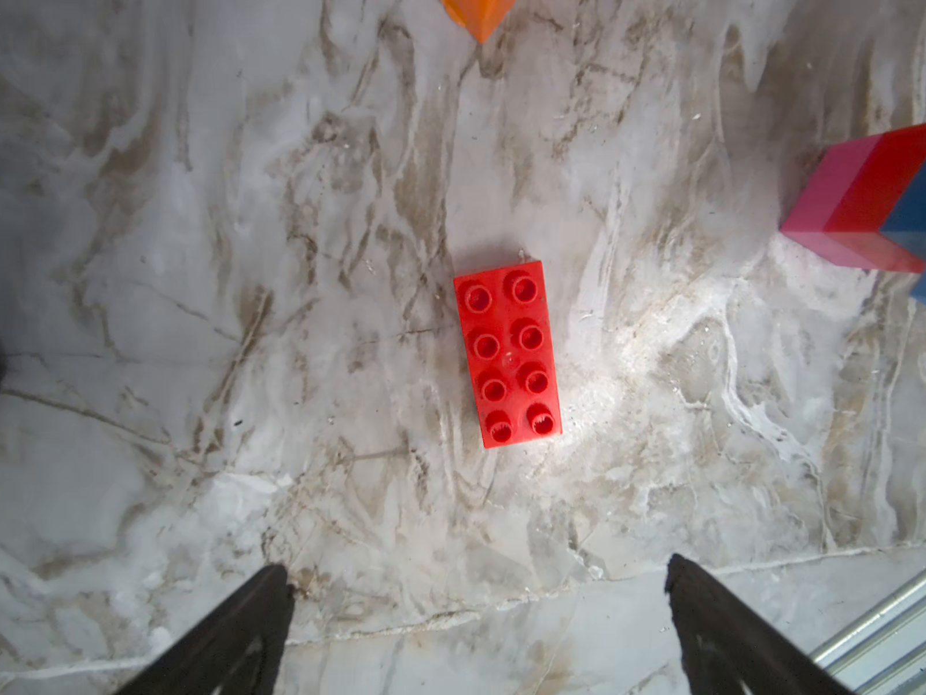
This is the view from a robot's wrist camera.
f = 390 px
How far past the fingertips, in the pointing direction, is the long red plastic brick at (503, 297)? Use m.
0.070 metres
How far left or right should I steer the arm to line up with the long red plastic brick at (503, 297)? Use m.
right 0.008 metres
